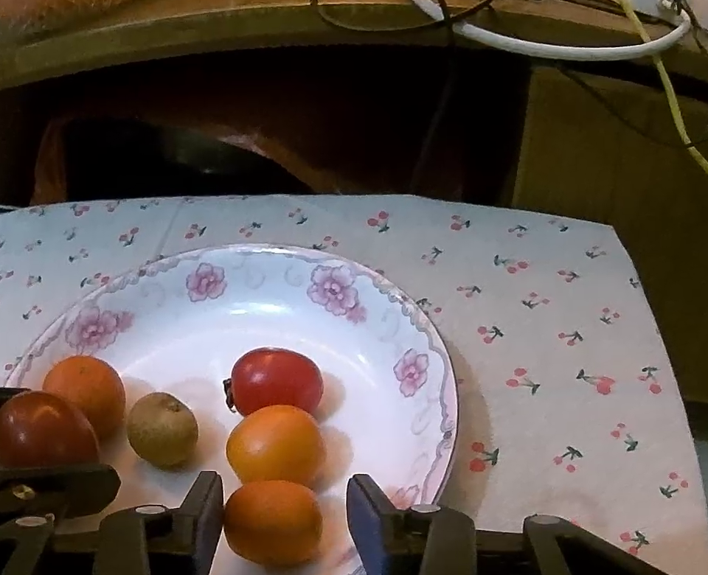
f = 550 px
Q1. How far off is the orange fruit at (273, 520) from whoever took this picture in millimetres? Roughly is fine. Just the number.
A1. 128

Q2. Camera-to-brown kiwi-like fruit at (163, 427) range in millimetres? Roughly is fine. Just the number.
A2. 182

Q3. The dark red fruit at (41, 432) vs the white floral plate at (355, 320): is the first one farther from the camera? (yes/no)
A3. no

Q4. From where the camera stands, is the spot at (618, 170) or the spot at (345, 337) closer?
A4. spot at (345, 337)

Q5. I want to know how far the spot at (395, 407) is from the camera. [millimetres] Roughly is fine. Just the number.
A5. 201

